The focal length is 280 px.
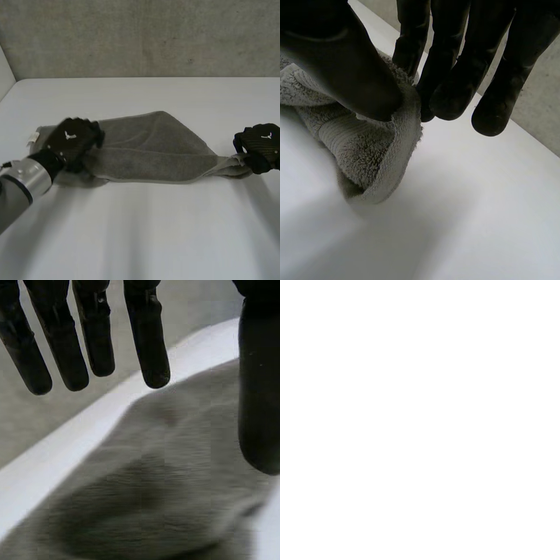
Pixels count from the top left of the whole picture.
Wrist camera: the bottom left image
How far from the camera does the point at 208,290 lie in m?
1.058

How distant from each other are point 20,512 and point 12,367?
0.382 m

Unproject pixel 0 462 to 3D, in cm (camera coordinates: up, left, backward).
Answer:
(-9.3, 30.5, -61.6)

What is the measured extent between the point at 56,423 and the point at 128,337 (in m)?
0.328

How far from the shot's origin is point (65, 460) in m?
0.456

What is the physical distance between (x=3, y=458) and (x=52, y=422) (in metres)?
0.136

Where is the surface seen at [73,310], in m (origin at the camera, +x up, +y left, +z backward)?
(0.275, 0.166, -0.723)

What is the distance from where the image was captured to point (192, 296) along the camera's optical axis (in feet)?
3.298

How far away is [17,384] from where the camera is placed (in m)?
0.641

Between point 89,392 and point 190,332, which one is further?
point 190,332

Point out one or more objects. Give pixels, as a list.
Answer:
- towel [148, 507]

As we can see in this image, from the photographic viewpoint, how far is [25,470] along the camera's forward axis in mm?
521

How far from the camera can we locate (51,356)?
2.243 ft

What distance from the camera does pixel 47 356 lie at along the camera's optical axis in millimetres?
680

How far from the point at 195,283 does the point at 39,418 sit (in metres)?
0.733

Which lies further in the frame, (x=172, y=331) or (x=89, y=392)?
(x=172, y=331)

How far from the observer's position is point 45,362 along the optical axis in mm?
681
